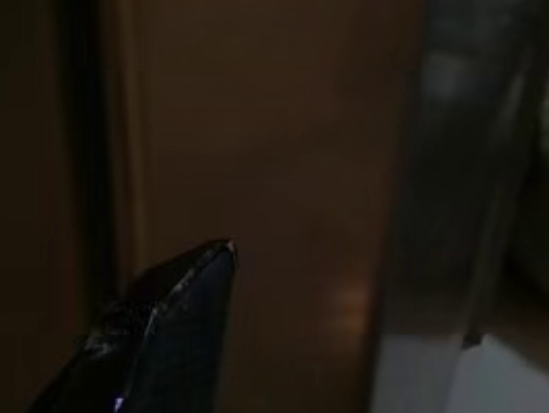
the camera and point x=128, y=335 more than 49 mm apart?
(A) No (B) Yes
(B) Yes
How much further away from here is point x=543, y=201 than point x=199, y=380?
(A) 953 mm (B) 653 mm (C) 447 mm
(A) 953 mm
Give me the range from the camera to point x=201, y=358.
(A) 64 mm (B) 102 mm
(B) 102 mm
How far is point x=543, y=201 away from point x=199, y=380?
(A) 311 mm (B) 563 mm (C) 1020 mm (D) 172 mm
(C) 1020 mm
Now find how far point x=128, y=335 is from point x=201, y=358.
17 mm.
